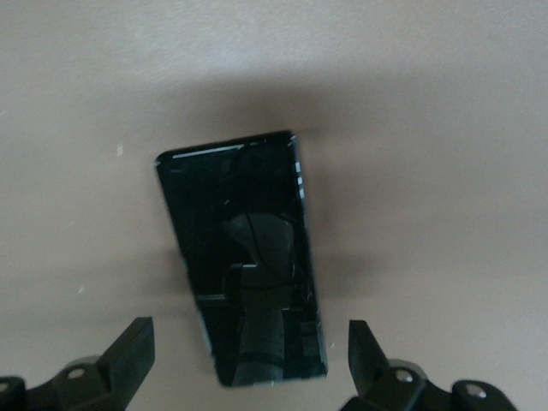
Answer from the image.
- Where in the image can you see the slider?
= Not in the image.
- Need depth of the spot at x=261, y=306 from the camera. Give it in millimeters. Leave out the unit.
= 191
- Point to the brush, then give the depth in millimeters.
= Not in this picture.
- Point to the phone, then give the depth in millimeters.
= x=243, y=253, 180 millimeters
